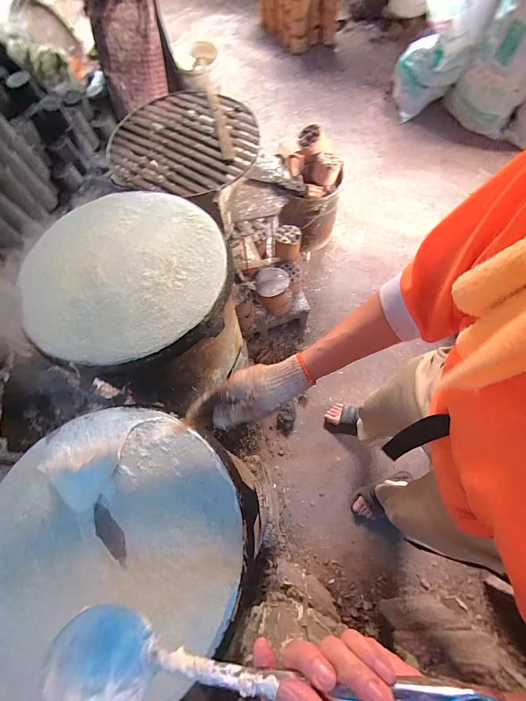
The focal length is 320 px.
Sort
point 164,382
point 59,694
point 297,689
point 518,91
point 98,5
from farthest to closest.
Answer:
point 518,91 → point 98,5 → point 164,382 → point 59,694 → point 297,689

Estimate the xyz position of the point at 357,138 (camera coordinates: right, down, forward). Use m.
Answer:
(0.531, -1.184, 1.820)

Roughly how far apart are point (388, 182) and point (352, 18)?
3.666 ft

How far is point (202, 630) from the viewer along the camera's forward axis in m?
0.370

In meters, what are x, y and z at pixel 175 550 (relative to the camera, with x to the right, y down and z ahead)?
(-0.113, 0.260, 0.405)

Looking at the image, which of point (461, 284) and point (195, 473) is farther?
point (195, 473)

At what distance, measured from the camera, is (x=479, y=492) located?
282 mm

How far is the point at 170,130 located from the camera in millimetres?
845

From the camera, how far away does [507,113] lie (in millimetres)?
1580

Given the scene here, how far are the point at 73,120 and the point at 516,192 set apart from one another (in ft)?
6.616

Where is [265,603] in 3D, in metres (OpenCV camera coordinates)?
(0.007, 0.621, 0.764)

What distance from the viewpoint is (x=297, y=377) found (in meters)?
0.392

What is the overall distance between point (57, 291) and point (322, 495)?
107.4 centimetres

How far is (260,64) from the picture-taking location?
6.866ft

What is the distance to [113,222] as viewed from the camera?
610 millimetres

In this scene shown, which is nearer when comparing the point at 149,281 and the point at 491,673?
the point at 149,281

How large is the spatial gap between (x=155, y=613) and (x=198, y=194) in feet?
2.565

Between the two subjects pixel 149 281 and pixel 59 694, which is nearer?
pixel 59 694

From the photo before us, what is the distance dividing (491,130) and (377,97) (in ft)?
2.037

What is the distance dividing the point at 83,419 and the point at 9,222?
1.315 m

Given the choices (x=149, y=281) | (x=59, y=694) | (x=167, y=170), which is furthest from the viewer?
(x=167, y=170)

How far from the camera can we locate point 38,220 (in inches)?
57.62

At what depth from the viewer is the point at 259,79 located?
207.9 centimetres
